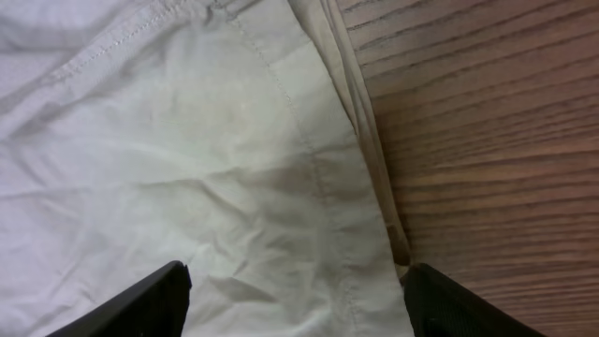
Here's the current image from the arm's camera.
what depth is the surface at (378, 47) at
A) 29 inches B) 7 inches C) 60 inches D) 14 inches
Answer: B
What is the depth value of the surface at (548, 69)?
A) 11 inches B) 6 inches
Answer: B
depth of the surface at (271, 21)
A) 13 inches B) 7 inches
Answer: B
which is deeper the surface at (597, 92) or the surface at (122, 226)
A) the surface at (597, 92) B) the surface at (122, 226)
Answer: B
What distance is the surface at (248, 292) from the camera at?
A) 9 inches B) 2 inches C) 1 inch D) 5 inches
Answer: A
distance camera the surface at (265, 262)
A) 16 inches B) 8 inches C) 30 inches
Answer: B
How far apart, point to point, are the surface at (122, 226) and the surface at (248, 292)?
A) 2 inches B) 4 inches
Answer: B
